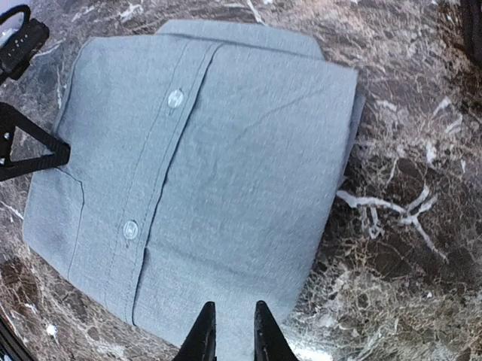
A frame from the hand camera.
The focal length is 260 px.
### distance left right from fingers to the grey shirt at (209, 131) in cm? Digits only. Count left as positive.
1.7

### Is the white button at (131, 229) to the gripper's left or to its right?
left

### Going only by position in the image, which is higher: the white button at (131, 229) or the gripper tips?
the white button at (131, 229)

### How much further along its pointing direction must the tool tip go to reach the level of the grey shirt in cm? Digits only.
9.9

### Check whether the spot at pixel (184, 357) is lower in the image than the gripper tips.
yes

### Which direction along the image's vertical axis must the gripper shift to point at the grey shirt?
up

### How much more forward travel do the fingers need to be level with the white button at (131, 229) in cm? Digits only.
8.0

